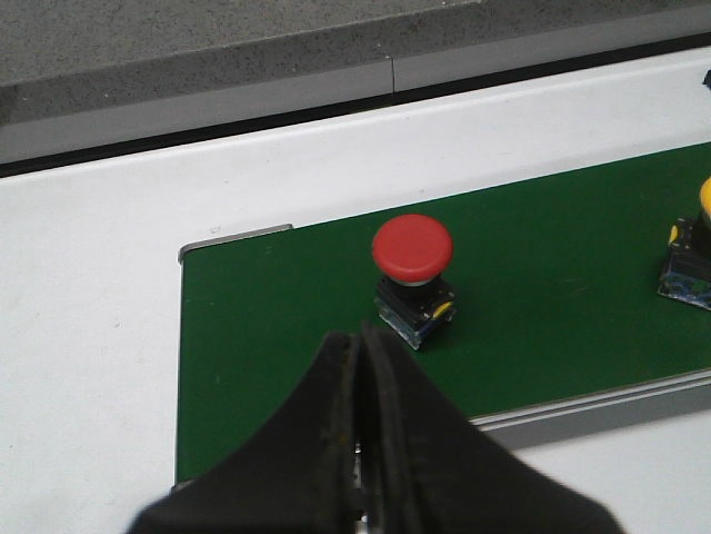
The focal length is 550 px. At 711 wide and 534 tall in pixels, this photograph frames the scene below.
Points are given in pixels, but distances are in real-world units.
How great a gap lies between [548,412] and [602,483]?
0.247 feet

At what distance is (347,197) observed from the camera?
1.561 feet

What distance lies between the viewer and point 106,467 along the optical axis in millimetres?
359

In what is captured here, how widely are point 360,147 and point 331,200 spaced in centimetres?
6.8

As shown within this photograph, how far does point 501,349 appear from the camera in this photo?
303 mm

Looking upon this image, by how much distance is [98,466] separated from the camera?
360 millimetres

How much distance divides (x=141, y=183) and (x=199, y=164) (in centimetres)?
5.5

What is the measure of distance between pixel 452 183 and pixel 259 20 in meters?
0.22

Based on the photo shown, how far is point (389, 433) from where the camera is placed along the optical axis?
7.3 cm

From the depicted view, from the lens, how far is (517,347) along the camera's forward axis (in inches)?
11.93

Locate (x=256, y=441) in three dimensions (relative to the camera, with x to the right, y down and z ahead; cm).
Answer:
(-1.3, 2.5, 7.0)

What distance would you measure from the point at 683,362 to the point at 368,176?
0.930 feet

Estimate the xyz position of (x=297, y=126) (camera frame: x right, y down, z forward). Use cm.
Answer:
(-5.8, -11.6, 53.6)

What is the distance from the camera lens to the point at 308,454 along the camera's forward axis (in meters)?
0.07

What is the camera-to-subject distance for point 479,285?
0.33 meters

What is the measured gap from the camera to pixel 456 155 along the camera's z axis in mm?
490

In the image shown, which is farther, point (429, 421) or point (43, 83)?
point (43, 83)

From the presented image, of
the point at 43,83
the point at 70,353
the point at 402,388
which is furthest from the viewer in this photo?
the point at 43,83

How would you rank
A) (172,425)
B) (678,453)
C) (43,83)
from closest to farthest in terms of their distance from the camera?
(678,453)
(172,425)
(43,83)

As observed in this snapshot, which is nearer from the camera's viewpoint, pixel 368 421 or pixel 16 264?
pixel 368 421

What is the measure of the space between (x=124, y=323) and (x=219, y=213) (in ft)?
0.39

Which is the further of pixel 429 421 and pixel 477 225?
pixel 477 225

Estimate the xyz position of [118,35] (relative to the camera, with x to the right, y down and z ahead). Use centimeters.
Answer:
(-21.0, -18.5, 48.8)
